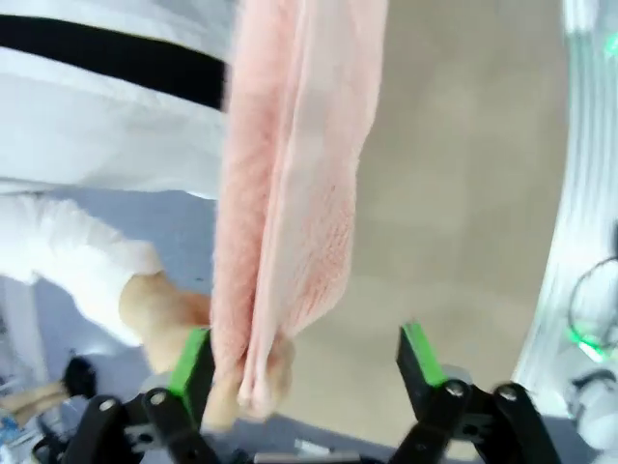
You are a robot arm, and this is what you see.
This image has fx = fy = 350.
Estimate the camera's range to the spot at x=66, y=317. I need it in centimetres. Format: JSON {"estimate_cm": 232.3}
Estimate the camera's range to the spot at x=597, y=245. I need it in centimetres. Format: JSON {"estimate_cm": 57.1}
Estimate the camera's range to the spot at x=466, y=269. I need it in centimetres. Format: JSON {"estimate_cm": 54.6}
